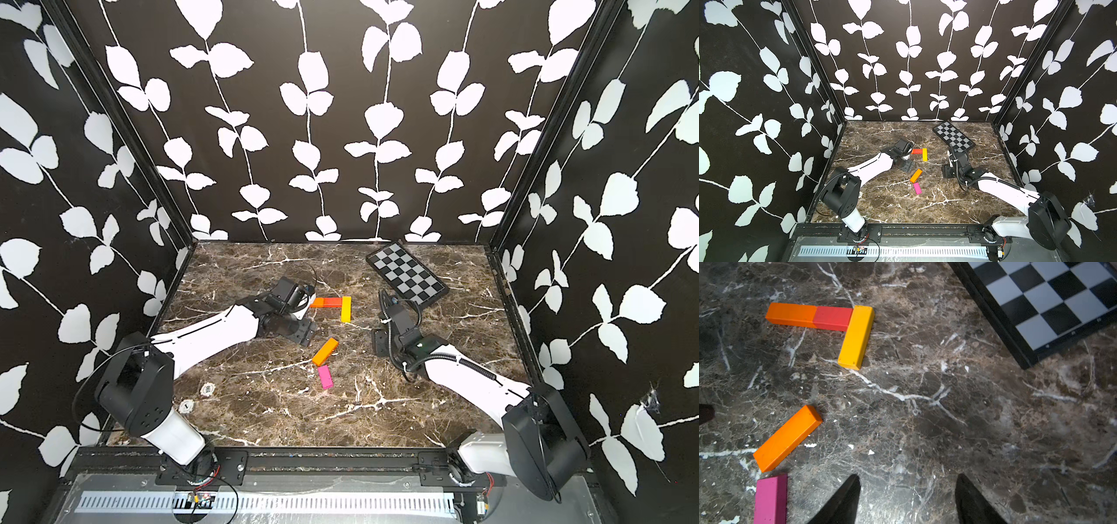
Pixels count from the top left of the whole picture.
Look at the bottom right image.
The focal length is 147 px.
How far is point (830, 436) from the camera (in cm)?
20.0
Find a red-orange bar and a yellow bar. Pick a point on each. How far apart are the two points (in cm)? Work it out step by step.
Red-orange bar: at (832, 319), depth ≈ 22.4 cm
Yellow bar: at (856, 337), depth ≈ 21.3 cm
Gap across the image ≈ 5.0 cm
Depth gap = 22.4 - 21.3 = 1.1 cm
Total distance = √(gap across the image² + depth gap²) = √(5.0² + 1.1²) = 5.1 cm
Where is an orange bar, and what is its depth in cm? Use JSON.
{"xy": [792, 315], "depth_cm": 23.5}
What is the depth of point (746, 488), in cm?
19.8
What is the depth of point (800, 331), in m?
0.244
